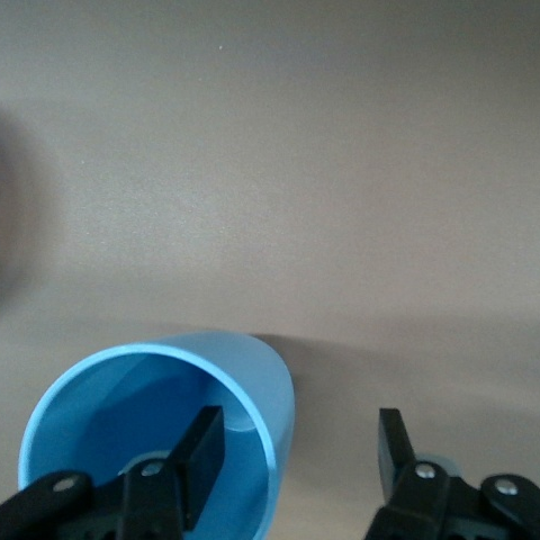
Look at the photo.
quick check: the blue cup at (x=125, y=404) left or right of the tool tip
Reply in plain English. Compared with the jaws, the blue cup at (x=125, y=404) is off to the left.
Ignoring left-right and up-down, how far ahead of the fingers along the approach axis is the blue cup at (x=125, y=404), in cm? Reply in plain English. Projected onto the approach axis, the distance from the fingertips to the blue cup at (x=125, y=404) comes to 1.5 centimeters.
